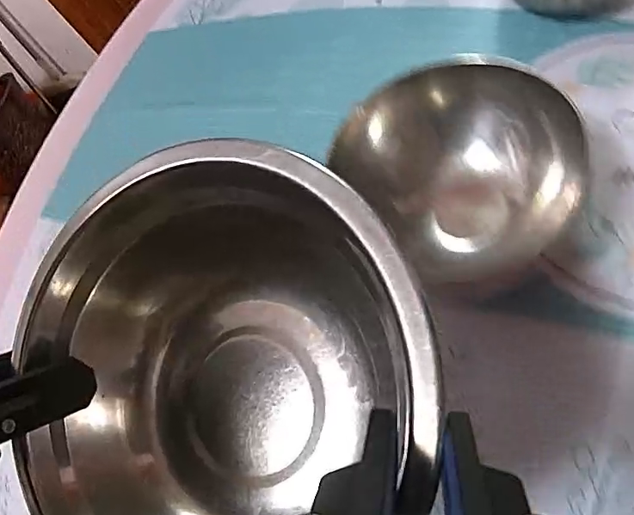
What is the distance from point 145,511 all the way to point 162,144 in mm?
318

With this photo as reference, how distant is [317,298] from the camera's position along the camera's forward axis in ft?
0.55

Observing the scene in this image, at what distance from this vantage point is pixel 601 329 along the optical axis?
0.738 ft

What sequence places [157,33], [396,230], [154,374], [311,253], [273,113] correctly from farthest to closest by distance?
[157,33] → [273,113] → [396,230] → [154,374] → [311,253]

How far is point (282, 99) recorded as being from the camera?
15.09 inches

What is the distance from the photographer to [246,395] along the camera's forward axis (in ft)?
0.58

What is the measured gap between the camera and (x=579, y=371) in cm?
22.1

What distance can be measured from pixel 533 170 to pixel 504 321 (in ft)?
0.25

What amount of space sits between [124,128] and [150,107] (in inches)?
1.27

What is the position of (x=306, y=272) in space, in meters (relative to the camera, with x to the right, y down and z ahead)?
(-0.003, 0.005, 0.166)

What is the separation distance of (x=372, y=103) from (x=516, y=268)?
0.374 ft

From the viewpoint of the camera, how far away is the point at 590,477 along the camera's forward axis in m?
0.20

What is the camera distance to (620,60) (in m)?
0.28

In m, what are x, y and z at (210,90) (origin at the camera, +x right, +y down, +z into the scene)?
(-0.094, -0.141, 0.427)

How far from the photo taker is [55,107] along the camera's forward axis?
147.1 centimetres

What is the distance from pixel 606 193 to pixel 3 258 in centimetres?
52.7

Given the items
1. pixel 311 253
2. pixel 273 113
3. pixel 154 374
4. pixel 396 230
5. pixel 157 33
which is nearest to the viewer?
pixel 311 253

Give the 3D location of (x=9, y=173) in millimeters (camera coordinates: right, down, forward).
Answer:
(-879, -243, 1294)

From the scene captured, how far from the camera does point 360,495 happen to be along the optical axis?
8.7 cm

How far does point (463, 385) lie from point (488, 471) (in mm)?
157

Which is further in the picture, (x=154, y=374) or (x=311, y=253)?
(x=154, y=374)

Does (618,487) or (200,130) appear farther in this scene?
(200,130)

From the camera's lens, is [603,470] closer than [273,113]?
Yes
